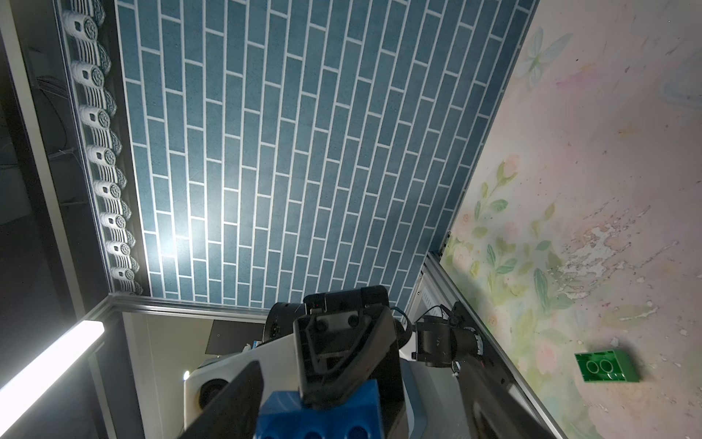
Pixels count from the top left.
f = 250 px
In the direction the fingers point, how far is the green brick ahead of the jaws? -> 5.5 in
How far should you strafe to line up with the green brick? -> Right 12.1 in
